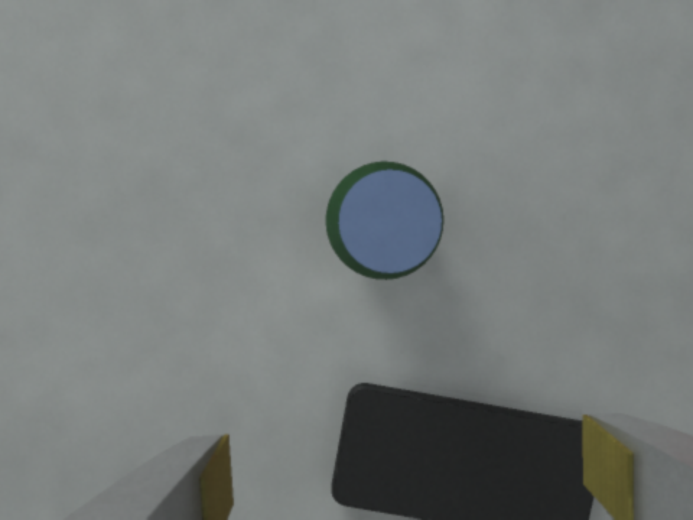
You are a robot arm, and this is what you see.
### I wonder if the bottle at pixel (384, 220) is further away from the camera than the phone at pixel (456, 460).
Nope.

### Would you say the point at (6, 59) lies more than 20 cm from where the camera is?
Yep.

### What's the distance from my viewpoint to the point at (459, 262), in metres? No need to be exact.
0.28 m.

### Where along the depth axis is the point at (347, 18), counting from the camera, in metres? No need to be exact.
0.28 m.

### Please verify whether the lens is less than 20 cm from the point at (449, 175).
Nope.

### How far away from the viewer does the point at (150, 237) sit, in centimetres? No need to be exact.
29 cm.

